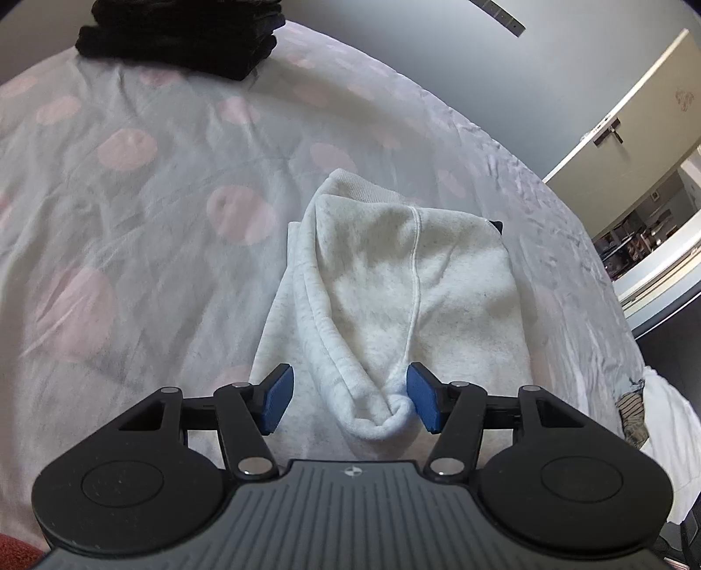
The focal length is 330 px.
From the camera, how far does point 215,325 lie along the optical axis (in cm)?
22.6

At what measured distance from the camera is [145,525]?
0.04 m

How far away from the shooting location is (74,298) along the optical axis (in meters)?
0.17

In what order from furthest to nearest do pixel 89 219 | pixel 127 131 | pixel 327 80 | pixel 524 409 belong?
1. pixel 327 80
2. pixel 127 131
3. pixel 89 219
4. pixel 524 409

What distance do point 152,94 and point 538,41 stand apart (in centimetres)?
201.8

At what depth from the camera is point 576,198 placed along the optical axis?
1848mm

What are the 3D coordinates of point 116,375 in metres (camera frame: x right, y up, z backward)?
(-0.155, -0.054, -0.169)

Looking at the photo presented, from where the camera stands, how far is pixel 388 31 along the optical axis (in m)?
1.40

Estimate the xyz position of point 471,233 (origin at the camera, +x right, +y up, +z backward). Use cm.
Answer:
(13.5, 6.7, -34.6)

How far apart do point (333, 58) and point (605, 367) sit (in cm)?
101.8

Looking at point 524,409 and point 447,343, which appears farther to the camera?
point 447,343

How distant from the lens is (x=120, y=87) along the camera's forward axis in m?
0.29

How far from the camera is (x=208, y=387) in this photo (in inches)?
7.85

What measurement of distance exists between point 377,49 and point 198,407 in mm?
2014

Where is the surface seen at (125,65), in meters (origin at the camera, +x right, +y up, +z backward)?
(-0.347, 0.349, -0.316)

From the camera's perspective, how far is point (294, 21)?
54.76 inches

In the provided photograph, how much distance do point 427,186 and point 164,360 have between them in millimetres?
463

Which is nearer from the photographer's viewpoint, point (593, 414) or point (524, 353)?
point (524, 353)

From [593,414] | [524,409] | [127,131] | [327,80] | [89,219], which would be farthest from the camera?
[327,80]

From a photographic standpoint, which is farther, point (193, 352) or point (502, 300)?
point (502, 300)

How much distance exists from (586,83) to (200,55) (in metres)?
2.12

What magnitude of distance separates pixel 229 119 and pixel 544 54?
197.5 centimetres

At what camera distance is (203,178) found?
0.29 m
